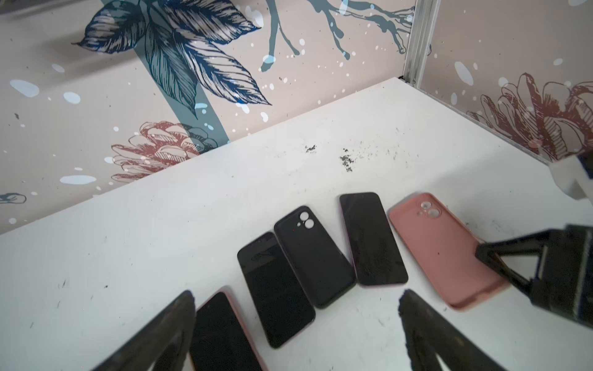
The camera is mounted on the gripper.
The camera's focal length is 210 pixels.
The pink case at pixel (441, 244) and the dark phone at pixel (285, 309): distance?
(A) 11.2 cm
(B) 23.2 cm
(B) 23.2 cm
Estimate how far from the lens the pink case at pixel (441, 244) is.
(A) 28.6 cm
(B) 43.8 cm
(A) 28.6 cm
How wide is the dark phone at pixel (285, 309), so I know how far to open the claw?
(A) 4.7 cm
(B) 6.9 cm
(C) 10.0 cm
(B) 6.9 cm
